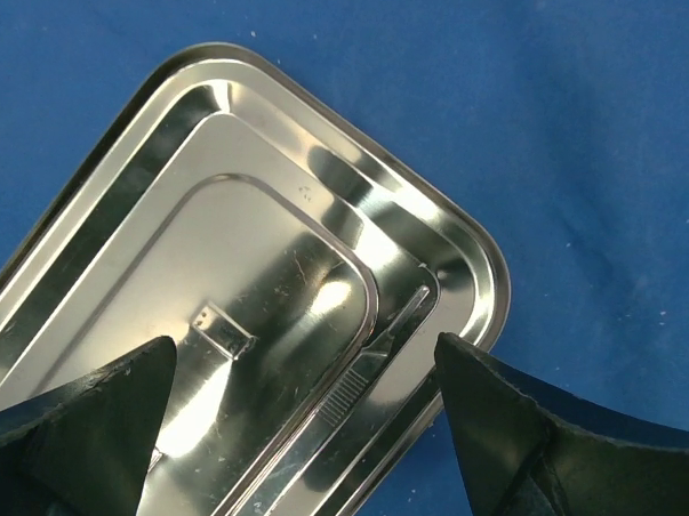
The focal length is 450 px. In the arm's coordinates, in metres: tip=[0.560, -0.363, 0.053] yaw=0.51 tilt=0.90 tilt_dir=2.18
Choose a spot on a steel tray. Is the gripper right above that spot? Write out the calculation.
Steel tray: at (233, 223)
Where the gripper would land: (316, 334)
Offset right in the image ≈ -0.033 m
Offset up in the image ≈ 0.044 m
Image right, in the arm's axes = (cos(yaw), sin(yaw)) = (cos(0.51), sin(0.51)) = (0.873, 0.488)
Image up, in the arm's axes = (-sin(yaw), cos(yaw)) = (-0.488, 0.873)
Move = offset right × image right + offset up × image up = -0.033 × (0.873, 0.488) + 0.044 × (-0.488, 0.873) = (-0.050, 0.022) m
New position = tip + move = (0.560, -0.363) + (-0.050, 0.022) = (0.510, -0.341) m
Distance to move = √((-0.050)² + 0.022²) = 0.055 m
Lined up (within 0.02 m)? 0.055 ≥ 0.02, so no
